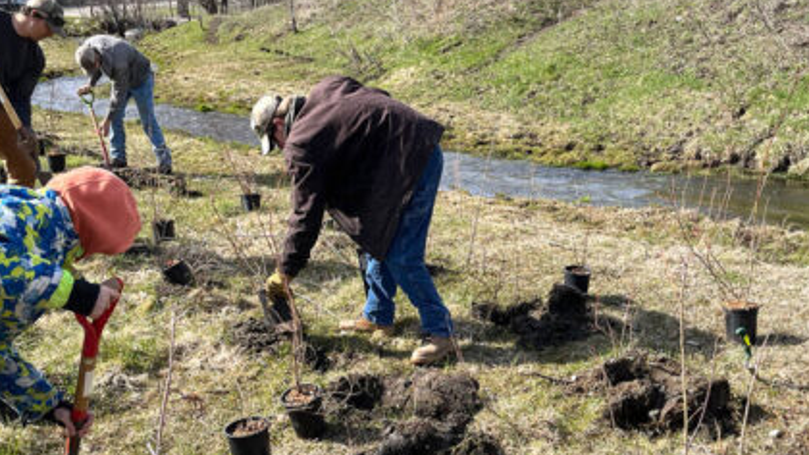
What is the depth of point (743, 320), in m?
4.211
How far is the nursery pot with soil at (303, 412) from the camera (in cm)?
339.6
